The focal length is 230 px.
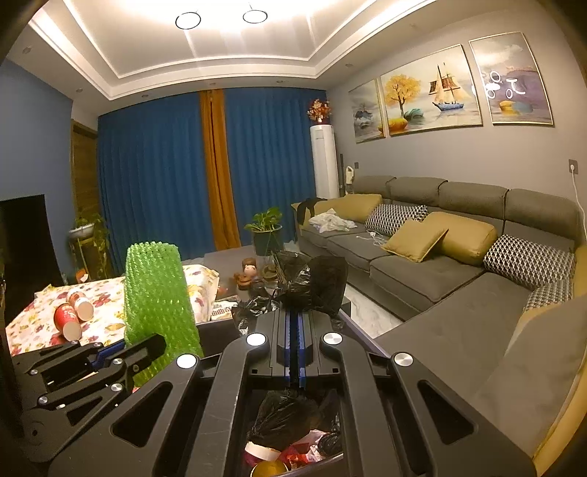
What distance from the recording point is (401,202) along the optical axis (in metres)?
2.17

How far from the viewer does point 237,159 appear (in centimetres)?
294.3

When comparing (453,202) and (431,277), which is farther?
(453,202)

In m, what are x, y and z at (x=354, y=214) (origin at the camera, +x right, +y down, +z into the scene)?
(0.690, -0.290, 2.416)

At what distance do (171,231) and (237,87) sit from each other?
227.3 centimetres

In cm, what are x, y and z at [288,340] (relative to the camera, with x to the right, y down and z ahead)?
(-0.2, 3.9, 8.3)

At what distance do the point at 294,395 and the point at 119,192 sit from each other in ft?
11.16

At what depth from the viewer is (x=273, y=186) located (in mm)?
3191

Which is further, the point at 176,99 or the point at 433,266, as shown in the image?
the point at 176,99

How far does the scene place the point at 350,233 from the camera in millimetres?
2059

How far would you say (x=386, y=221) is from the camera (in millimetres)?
1945

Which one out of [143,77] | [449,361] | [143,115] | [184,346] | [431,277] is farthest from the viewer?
[143,115]

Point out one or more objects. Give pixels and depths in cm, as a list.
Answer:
- sleeve [158, 294]: 12.8 cm
- black trash bag [316, 279]: 11.6 cm
- grey sofa [440, 257]: 130.0 cm

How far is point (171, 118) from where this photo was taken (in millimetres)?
2483

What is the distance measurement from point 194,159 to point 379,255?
2.59 meters

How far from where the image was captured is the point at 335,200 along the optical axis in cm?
276.2

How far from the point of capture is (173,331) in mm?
125

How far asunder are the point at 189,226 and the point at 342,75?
303.1 cm
